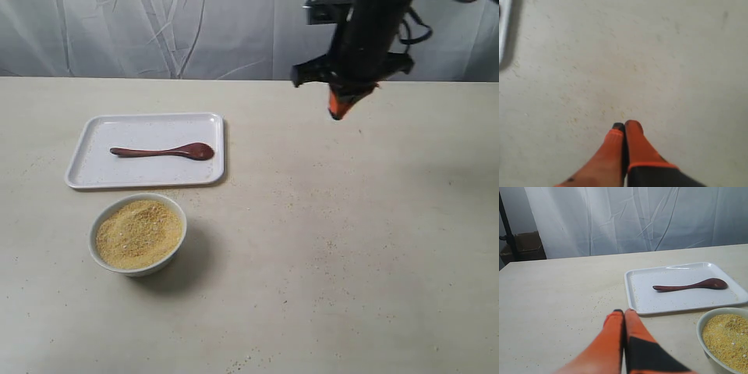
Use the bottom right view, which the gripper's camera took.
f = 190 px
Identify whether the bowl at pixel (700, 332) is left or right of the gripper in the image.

Right

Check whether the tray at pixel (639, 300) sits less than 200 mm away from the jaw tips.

No

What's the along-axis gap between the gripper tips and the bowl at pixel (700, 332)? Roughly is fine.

165 mm

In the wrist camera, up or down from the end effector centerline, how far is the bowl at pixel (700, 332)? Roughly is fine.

134 mm down

